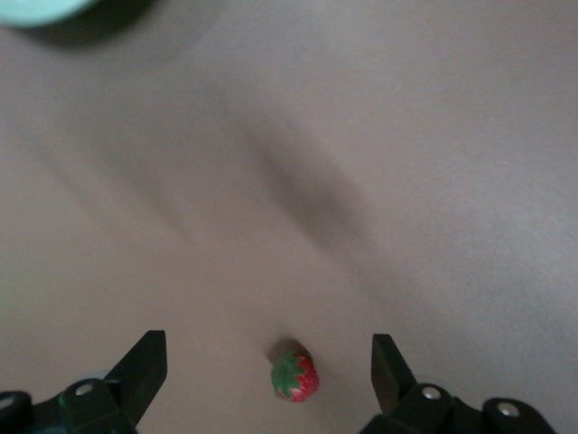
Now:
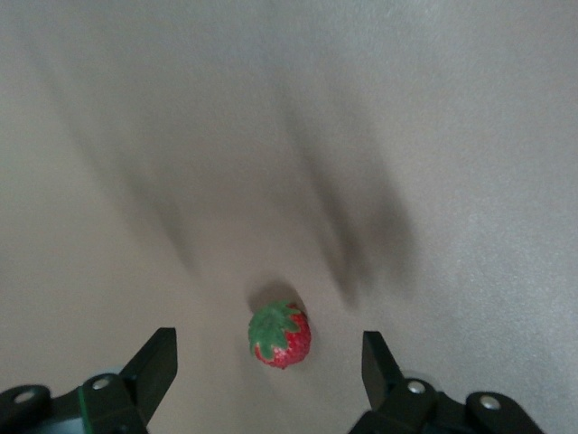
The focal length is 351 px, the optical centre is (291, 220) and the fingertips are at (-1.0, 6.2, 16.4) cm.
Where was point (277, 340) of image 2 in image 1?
[291, 383]
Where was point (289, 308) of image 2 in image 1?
[295, 357]
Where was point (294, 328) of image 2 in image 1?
[302, 371]
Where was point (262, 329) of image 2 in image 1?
[280, 378]
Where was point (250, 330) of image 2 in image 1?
[272, 380]
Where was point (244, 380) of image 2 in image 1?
[277, 416]
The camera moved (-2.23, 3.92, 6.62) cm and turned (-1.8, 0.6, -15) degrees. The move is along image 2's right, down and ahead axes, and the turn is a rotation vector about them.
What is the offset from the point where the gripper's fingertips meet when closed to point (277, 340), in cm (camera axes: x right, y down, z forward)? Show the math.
In image 1: (291, 383)
Lens distortion: small
Without the rotation = (291, 383) rotated by (1.8, -0.6, 15) degrees = (247, 364)
Shift in x = 247 - 277 = -30 px
Pixels from centre = 247 - 291 = -44 px
Depth = (focal length * move right - pixels from centre * move ahead) / shift = (351 * (-2.23) - (-44) * 6.62) / (-30) = (-782.73 - (-291.28)) / (-30) = -491.45 / (-30) = 16.4 cm
Right of the camera = (x - centre x) * depth / focal length = (277 - 291) * 16.4 / 351 = -0.7 cm
Down from the camera = (y - centre y) * depth / focal length = (340 - 220) * 16.4 / 351 = 5.6 cm
From the fingertips = (right, down, depth) - fingertips = (-0.7, 5.6, 16.4) - (-1.0, 6.2, 16.4) = (0.3, -0.6, 0.0) cm
Would closing now pinch that exact spot? yes
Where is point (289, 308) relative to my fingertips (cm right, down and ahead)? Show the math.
In image 1: (295, 357)
Lens distortion: small
Without the rotation = (295, 357) rotated by (1.8, -0.6, 15) degrees = (258, 341)
Shift in y = 341 - 308 = 33 px
Pixels from centre = 341 - 220 = 121 px
Depth = (focal length * move down - pixels from centre * move ahead) / shift = (351 * 3.92 - 121 * 6.62) / 33 = (1375.92 - 801.02) / 33 = 574.9 / 33 = 17.4 cm
Right of the camera = (x - centre x) * depth / focal length = (289 - 291) * 17.4 / 351 = -0.1 cm
Down from the camera = (y - centre y) * depth / focal length = (308 - 220) * 17.4 / 351 = 4.4 cm
From the fingertips = (right, down, depth) - fingertips = (-0.1, 4.4, 17.4) - (-1.0, 6.2, 16.4) = (0.9, -1.8, 1.0) cm
Would closing now pinch that exact spot? maybe
